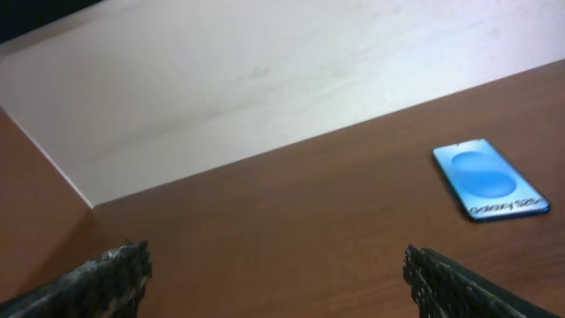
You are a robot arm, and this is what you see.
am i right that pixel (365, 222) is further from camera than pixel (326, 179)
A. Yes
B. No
B. No
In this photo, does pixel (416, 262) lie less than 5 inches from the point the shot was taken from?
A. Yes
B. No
A. Yes
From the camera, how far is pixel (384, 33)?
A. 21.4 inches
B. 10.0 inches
A. 21.4 inches
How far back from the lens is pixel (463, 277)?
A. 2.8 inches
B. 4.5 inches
A. 2.8 inches
